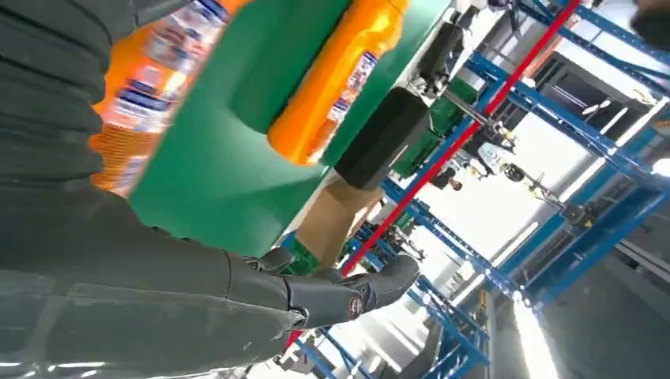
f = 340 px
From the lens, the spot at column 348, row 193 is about 99 centimetres away.
